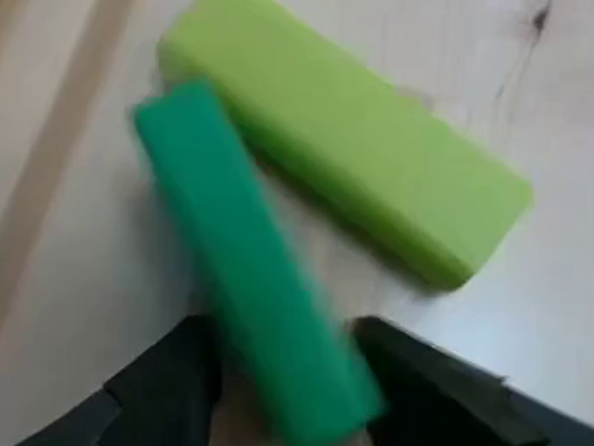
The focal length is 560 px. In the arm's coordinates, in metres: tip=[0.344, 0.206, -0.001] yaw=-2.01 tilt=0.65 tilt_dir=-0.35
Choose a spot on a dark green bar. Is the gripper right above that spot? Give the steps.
Dark green bar: at (254, 293)
Spot straight below the gripper: (290, 341)
Error right in the picture ≈ -0.007 m
Error up in the picture ≈ 0.005 m
Picture right, in the arm's axes = (cos(yaw), sin(yaw)) = (cos(-2.01), sin(-2.01)) = (-0.425, -0.905)
Picture up, in the arm's axes = (-sin(yaw), cos(yaw)) = (0.905, -0.425)
Move = error right * picture right + error up * picture up = -0.007 * (-0.425, -0.905) + 0.005 * (0.905, -0.425) = (0.007, 0.004) m
Goal = tip + move = (0.344, 0.206) + (0.007, 0.004) = (0.351, 0.210) m
Length of the move = sqrt(0.007^2 + 0.004^2) = 0.008 m
Lined up (within 0.02 m)? 0.008 < 0.02, so yes
